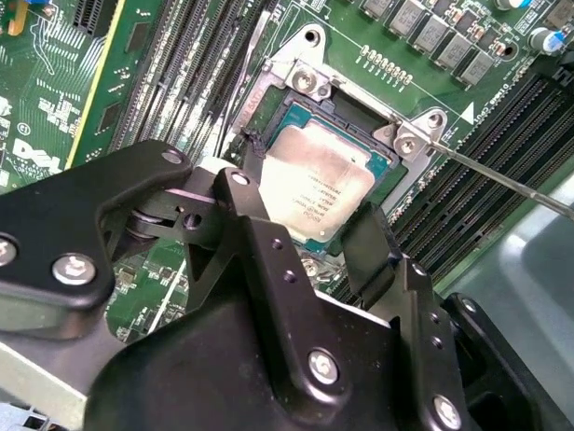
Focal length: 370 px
**Question:** In this photo, does the point at (107, 378) lie less than 0.03 m from the point the shot was taken from?
A. No
B. Yes
**Answer:** A.

**Question:** how far behind the point at (491, 81), depth-wise, is the point at (515, 232)?
A. 0.011 m
B. 0.018 m
C. 0.051 m
D. 0.031 m
**Answer:** D.

**Question:** For this image, determine the depth of the point at (438, 119).
A. 0.142 m
B. 0.075 m
**Answer:** A.

